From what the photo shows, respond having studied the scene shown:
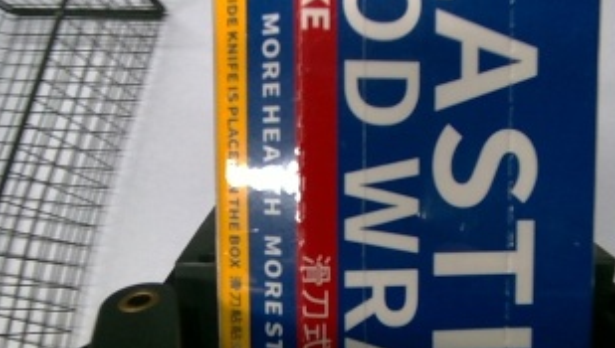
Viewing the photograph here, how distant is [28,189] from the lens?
1.048ft

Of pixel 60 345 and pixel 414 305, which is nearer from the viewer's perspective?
pixel 414 305

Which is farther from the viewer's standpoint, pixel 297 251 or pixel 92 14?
pixel 92 14

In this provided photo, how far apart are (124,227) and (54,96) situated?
0.125 metres

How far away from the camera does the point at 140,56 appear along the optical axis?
0.329m

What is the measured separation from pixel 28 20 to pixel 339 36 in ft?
1.348

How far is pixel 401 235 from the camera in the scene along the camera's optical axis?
5.4cm

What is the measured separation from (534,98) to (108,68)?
33.6cm

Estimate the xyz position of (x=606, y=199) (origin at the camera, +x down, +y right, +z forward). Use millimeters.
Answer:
(14, 157, 215)

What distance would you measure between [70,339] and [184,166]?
12.9 cm

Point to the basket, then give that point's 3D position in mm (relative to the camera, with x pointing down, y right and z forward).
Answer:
(22,128), at (-23, -142, 226)

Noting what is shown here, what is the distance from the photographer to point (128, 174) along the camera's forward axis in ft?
0.996

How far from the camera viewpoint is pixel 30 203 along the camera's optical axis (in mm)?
318

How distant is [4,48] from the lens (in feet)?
1.218

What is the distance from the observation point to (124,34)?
336 mm

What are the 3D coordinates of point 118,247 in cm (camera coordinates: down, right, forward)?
(4.9, -12.3, 29.0)

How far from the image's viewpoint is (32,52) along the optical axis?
362 millimetres

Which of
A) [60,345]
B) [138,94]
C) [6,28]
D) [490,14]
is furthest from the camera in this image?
[6,28]
